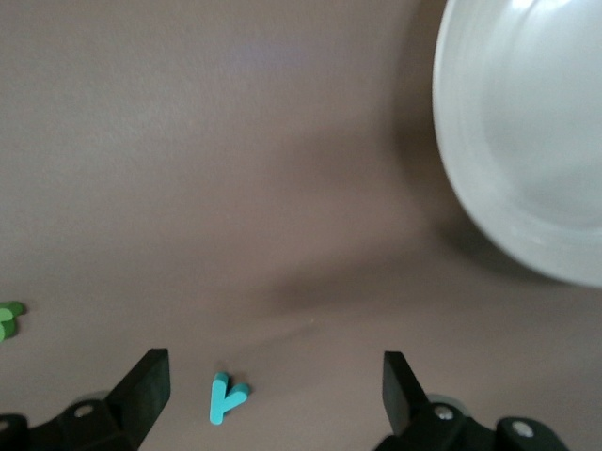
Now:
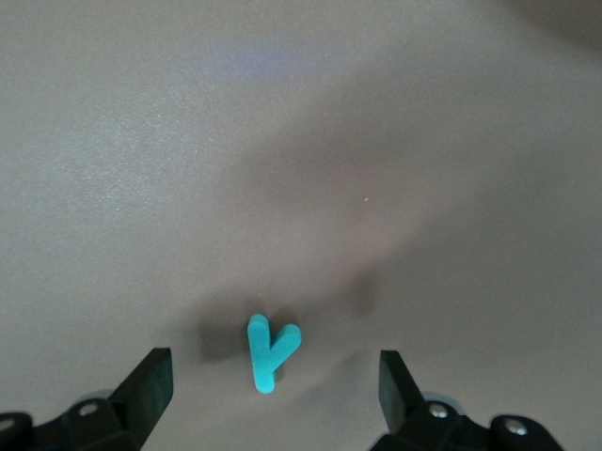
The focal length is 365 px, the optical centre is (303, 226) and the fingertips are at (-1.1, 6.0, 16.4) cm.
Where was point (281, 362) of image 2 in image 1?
[231, 407]
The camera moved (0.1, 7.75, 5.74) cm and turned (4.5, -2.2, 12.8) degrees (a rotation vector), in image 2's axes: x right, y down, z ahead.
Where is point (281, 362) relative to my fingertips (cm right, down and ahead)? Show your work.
Same point in image 1: (231, 407)
Lens distortion: small
Corrected for the turn = (231, 407) rotated by (-4.5, 2.2, -12.8) degrees = (289, 454)
Disparity in y = 454 - 362 = 92 px
Pixels from centre = 454 - 226 = 228 px
Depth = (focal length × move down - pixels from centre × move ahead) / disparity = (365 × 7.75 - 228 × 5.74) / 92 = (2828.75 - 1308.72) / 92 = 1520.03 / 92 = 16.5 cm
Right of the camera = (x - centre x) × depth / focal length = (281 - 303) × 16.5 / 365 = -1.0 cm
Down from the camera = (y - centre y) × depth / focal length = (362 - 226) × 16.5 / 365 = 6.1 cm
From the fingertips = (right, down, depth) - fingertips = (-1.0, 6.1, 16.5) - (-1.1, 6.0, 16.4) = (0.1, 0.1, 0.1) cm
Is that point where the fingertips would close? yes
